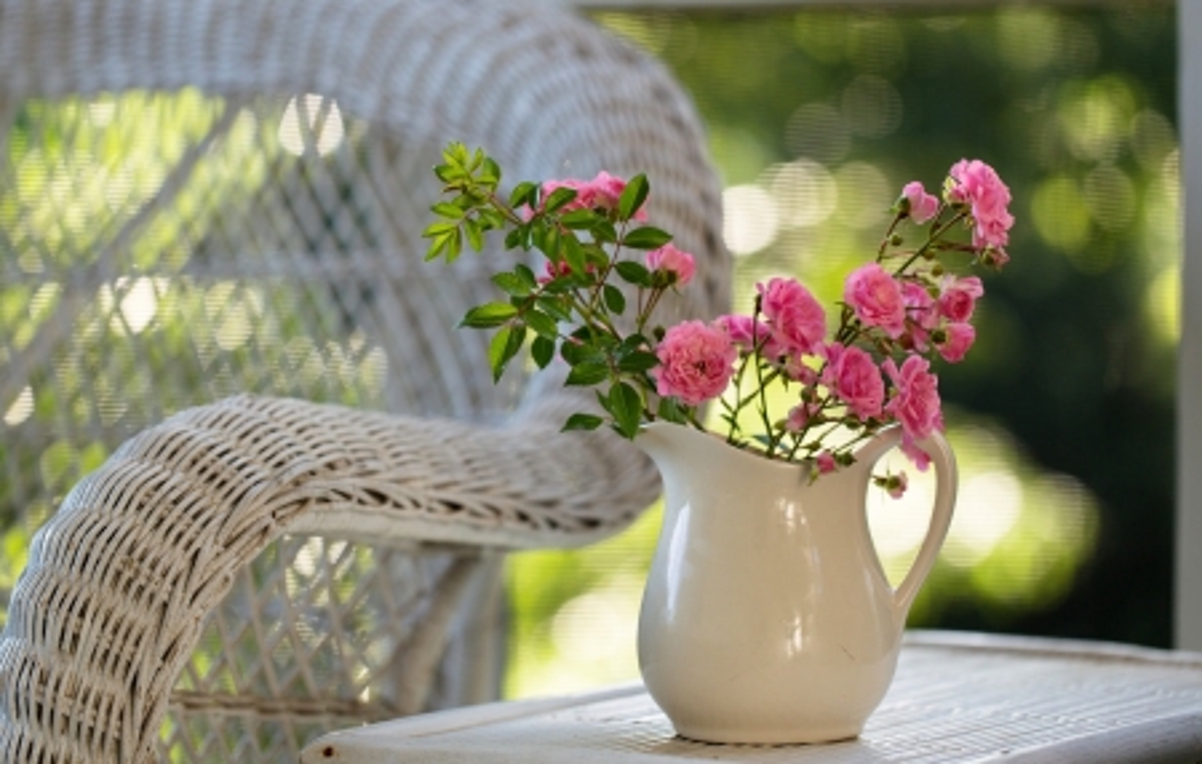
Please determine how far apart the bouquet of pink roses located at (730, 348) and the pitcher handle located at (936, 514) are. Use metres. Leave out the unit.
0.18
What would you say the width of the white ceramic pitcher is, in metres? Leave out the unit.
0.15
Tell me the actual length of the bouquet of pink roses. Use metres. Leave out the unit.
0.29
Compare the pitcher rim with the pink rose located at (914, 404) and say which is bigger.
pitcher rim
